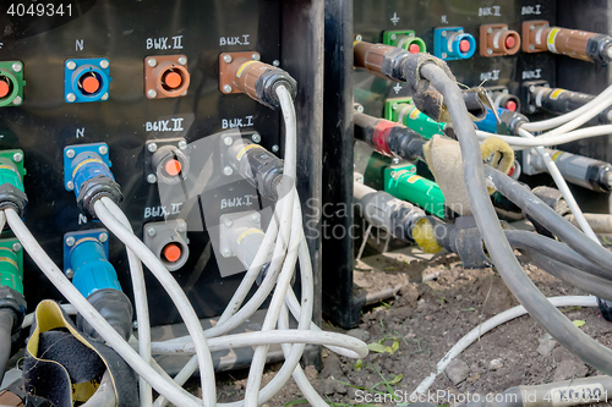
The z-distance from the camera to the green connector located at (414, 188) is 179 centimeters.
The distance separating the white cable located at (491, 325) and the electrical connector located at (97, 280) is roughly 63 centimeters.
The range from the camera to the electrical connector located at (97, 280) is 139 centimeters.
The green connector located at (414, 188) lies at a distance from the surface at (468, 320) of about 27 centimeters.
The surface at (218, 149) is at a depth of 155 centimeters.
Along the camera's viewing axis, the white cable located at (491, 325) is 159 centimeters out.
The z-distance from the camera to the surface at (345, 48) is 159 centimeters.
